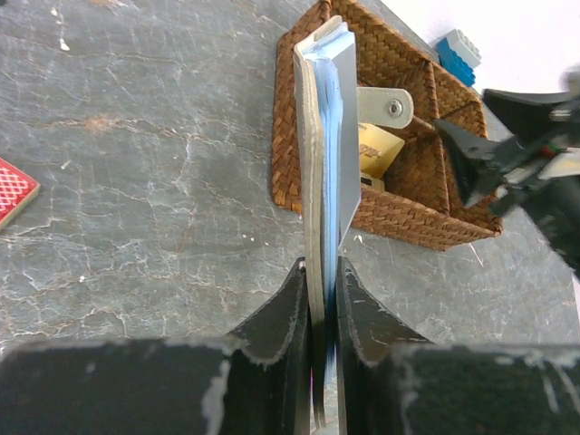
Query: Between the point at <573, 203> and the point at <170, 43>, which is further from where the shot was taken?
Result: point at <170, 43>
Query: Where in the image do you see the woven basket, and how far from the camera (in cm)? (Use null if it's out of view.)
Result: <410, 217>, 35.7 cm
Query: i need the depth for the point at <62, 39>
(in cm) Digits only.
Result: 27.7
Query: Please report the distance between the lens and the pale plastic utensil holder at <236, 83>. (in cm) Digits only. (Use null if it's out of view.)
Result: null
